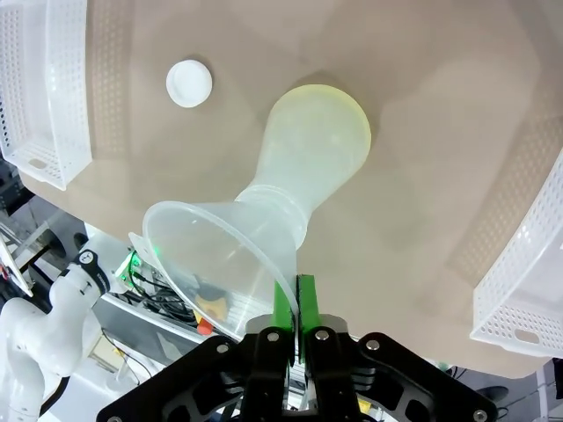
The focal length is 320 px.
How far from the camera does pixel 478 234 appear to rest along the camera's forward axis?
0.324m

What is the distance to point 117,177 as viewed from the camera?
44.8 centimetres

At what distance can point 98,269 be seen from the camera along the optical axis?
2.190 ft

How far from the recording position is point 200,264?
0.166 meters

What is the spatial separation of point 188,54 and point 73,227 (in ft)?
8.609

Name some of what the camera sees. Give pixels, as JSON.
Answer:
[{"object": "frosted whitish conical flask", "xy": [318, 141]}, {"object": "clear plastic funnel", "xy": [219, 255]}]

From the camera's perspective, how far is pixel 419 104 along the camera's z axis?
0.271 m

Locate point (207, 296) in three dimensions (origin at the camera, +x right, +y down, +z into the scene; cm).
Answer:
(-4.2, 4.5, 16.7)

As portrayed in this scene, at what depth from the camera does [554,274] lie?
0.311 metres

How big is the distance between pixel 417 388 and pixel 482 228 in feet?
1.004

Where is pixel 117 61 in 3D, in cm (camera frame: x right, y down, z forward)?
(-21.0, -19.4, 33.2)

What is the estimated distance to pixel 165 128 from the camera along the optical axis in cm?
37.2

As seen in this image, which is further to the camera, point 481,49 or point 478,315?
point 478,315

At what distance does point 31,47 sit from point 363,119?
525 mm

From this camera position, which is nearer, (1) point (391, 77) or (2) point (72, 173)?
(1) point (391, 77)

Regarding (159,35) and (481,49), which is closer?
(481,49)

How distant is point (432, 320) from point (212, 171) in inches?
14.78

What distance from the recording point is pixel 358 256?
0.394m
